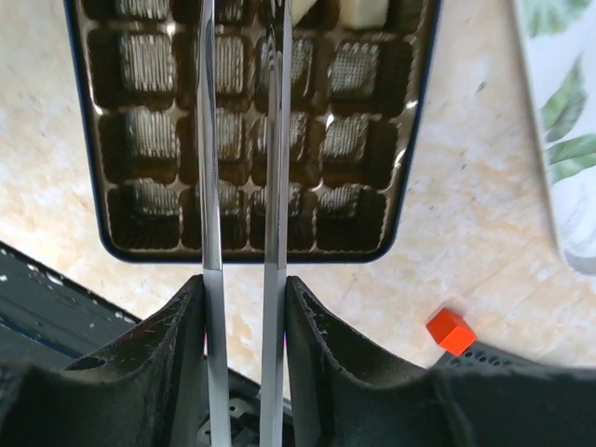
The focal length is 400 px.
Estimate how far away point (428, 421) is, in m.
0.03
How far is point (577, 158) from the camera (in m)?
0.29
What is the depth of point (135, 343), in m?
0.08
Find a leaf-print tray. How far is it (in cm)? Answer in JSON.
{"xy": [585, 36], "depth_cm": 25.5}
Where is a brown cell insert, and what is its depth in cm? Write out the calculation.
Pixel: (349, 223)
Endpoints: (317, 218), (384, 218)
Size in pixels = 384 − 317 = 67 px
True size ≈ 4.2 cm
Distance = focal length × true size ÷ size in pixels = 400 × 4.2 ÷ 67 = 25.1 cm
